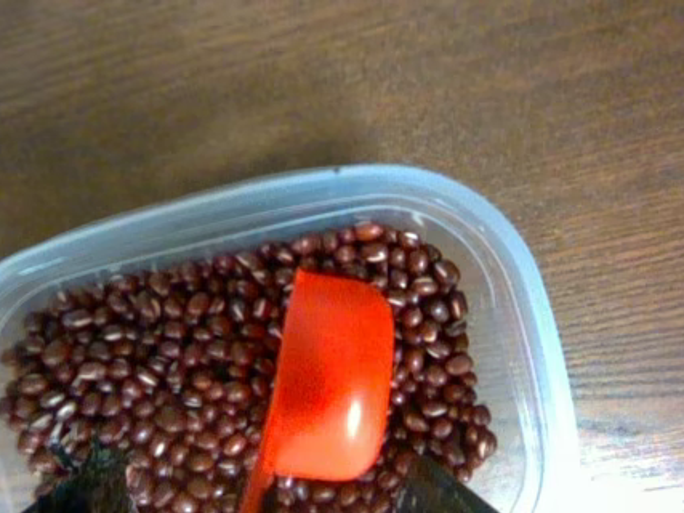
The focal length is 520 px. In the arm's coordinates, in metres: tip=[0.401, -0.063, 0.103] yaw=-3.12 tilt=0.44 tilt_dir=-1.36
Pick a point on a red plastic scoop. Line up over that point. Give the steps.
Red plastic scoop: at (332, 382)
Where the gripper would land: (281, 428)
Error right in the image ≈ 0.012 m
Error up in the image ≈ 0.012 m
Image right, in the arm's axes = (cos(yaw), sin(yaw)) = (cos(-3.12), sin(-3.12)) = (-1.000, -0.022)
Image up, in the arm's axes = (-sin(yaw), cos(yaw)) = (0.022, -1.000)
Move = error right × image right + error up × image up = 0.012 × (-1.000, -0.022) + 0.012 × (0.022, -1.000) = (-0.012, -0.012) m
New position = tip + move = (0.401, -0.063) + (-0.012, -0.012) = (0.389, -0.075) m
Length of the move = √((-0.012)² + (-0.012)²) = 0.017 m
Lined up before moving (within 0.02 m)? 0.017 < 0.02, so yes
